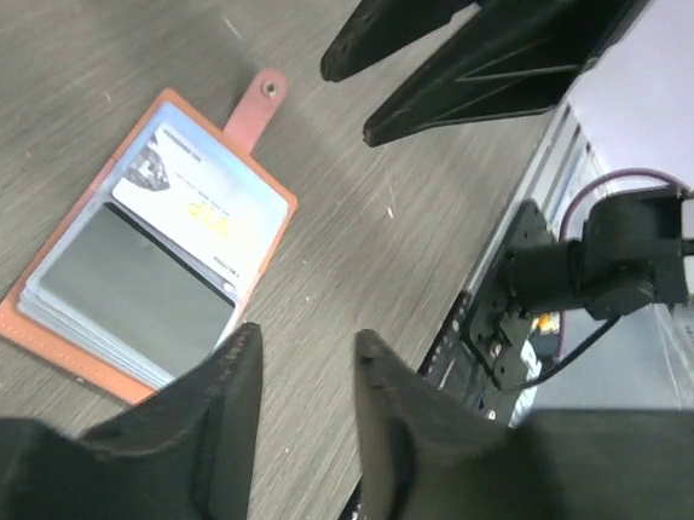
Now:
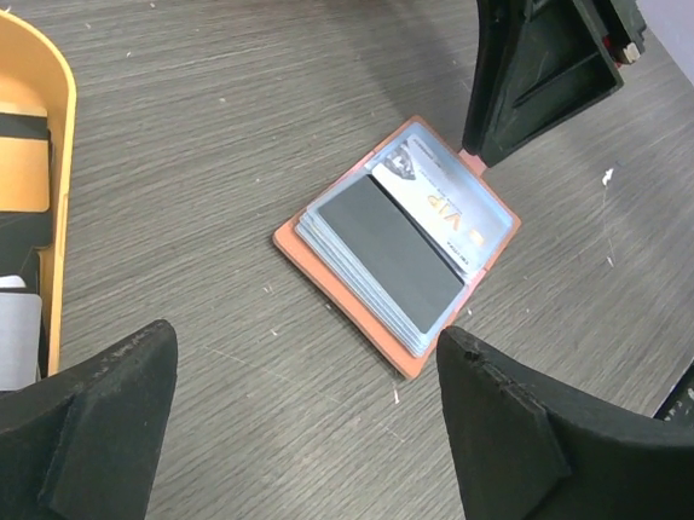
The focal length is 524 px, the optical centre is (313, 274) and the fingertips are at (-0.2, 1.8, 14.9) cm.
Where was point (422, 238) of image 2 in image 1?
[181, 266]
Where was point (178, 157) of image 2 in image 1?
out of view
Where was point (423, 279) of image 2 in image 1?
[186, 319]
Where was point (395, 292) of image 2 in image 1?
[150, 348]
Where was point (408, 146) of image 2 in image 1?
[156, 143]
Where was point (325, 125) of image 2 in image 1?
[43, 132]
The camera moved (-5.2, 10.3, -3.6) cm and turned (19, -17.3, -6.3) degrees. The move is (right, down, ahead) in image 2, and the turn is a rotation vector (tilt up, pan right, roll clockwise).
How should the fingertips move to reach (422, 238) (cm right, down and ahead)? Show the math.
Same point in image 1: (181, 266)
Lens distortion: small
Without the rotation = (181, 266) rotated by (-19, 17.3, 6.3) degrees = (333, 438)
Disparity in y = 438 - 238 = 200 px
Pixels from centre = 438 - 274 = 164 px
Depth = (focal length × move down - pixels from centre × move ahead) / disparity = (524 × 10.3 - 164 × (-3.6)) / 200 = (5397.2 - (-590.4)) / 200 = 5987.6 / 200 = 29.9 cm
Right of the camera = (x - centre x) × depth / focal length = (422 - 313) × 29.9 / 524 = 6.2 cm
Down from the camera = (y - centre y) × depth / focal length = (238 - 274) × 29.9 / 524 = -2.1 cm
Offset = (right, down, depth) - fingertips = (6.2, -2.1, 29.9) - (-0.2, 1.8, 14.9) = (6.4, -3.9, 15.0) cm
Between the fingers? no
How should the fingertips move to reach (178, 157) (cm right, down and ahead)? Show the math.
Same point in image 1: out of view, so can't triangulate
Depth by eye ≈ 26.6 cm
Right of the camera = (x - centre x) × depth / focal length = (178 - 313) × 26.6 / 524 = -6.9 cm
Down from the camera = (y - centre y) × depth / focal length = (157 - 274) × 26.6 / 524 = -5.9 cm
Offset = (right, down, depth) - fingertips = (-6.9, -5.9, 26.6) - (-0.2, 1.8, 14.9) = (-6.7, -7.7, 11.7) cm
Between the fingers? no
